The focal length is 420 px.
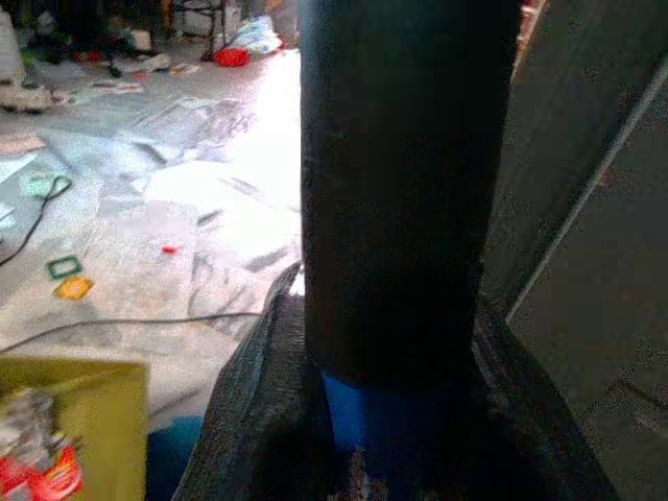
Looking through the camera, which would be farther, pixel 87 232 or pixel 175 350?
pixel 87 232

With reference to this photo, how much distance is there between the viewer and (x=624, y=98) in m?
0.343

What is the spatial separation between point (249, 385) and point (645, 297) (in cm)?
46.7

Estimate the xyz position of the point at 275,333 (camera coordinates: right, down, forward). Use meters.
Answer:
(-0.009, 0.014, 0.068)

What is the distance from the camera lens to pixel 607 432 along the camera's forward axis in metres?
0.493

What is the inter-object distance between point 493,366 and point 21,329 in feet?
3.994

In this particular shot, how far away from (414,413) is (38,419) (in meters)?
0.635

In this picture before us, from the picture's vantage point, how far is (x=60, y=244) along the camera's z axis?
1.247 meters

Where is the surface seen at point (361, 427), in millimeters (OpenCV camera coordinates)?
(4, 26, 62)

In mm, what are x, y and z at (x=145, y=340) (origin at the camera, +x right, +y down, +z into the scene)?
(-451, 231, 1036)

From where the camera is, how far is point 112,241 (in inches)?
50.78

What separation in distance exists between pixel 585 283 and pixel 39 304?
3.875 feet

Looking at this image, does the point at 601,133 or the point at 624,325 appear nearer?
the point at 601,133

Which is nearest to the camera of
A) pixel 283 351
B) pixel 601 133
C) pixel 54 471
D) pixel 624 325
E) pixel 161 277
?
pixel 283 351

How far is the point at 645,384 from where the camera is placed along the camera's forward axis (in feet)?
1.451

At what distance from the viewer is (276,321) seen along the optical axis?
0.229ft

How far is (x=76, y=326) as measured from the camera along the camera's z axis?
1039 mm

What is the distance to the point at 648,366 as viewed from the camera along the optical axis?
0.433m

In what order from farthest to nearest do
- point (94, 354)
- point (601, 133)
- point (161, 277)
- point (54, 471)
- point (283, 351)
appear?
point (161, 277)
point (94, 354)
point (54, 471)
point (601, 133)
point (283, 351)

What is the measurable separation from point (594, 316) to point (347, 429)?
1.552 feet

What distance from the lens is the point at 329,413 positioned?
0.062m

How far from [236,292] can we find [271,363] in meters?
1.170

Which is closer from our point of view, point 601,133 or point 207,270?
point 601,133
